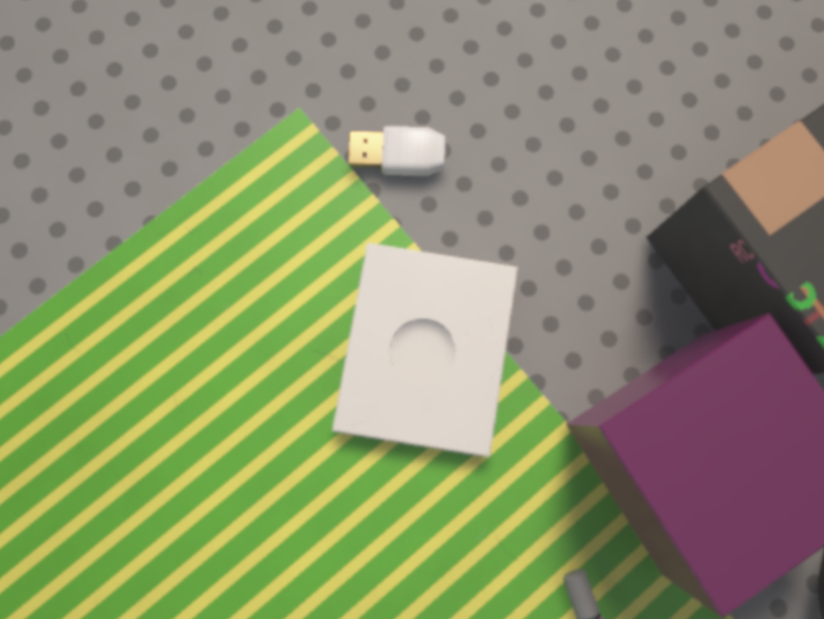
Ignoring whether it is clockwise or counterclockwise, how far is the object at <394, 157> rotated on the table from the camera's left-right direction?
approximately 2 deg
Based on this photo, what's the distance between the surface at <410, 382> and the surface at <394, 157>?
approximately 8.0 cm
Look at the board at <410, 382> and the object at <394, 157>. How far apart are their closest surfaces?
approximately 2.7 cm
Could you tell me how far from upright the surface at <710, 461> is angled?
approximately 90 deg
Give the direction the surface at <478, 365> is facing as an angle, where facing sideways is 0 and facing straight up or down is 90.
approximately 90 deg
